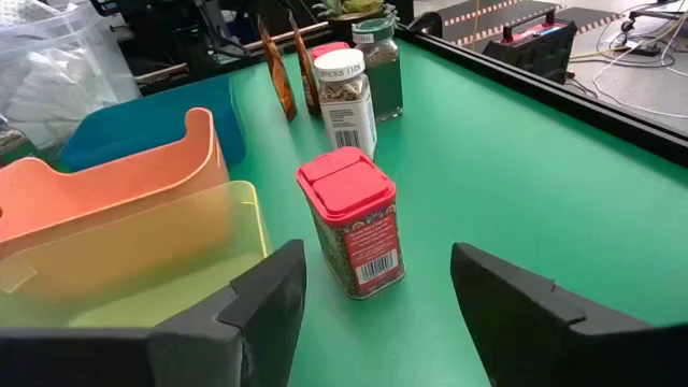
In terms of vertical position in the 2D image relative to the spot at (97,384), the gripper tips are further up.
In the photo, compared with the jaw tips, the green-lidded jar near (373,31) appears higher.
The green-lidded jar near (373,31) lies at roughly 362 millimeters from the camera.
